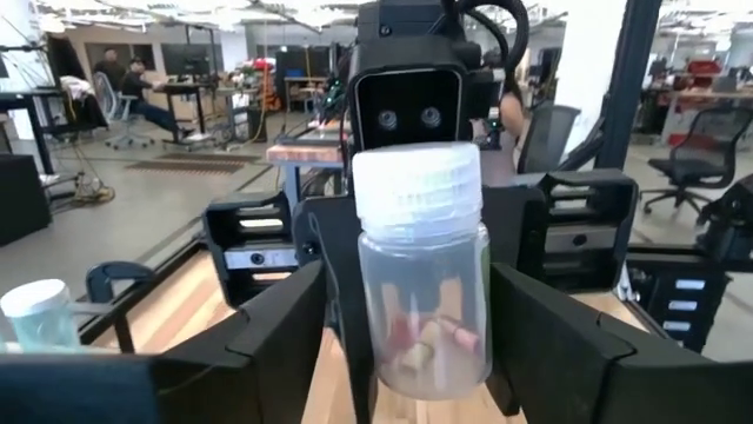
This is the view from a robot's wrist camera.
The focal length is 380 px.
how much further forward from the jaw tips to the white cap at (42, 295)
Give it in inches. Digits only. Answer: 3.3
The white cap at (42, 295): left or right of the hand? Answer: left
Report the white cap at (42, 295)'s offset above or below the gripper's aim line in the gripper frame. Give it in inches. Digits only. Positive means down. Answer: 2.2
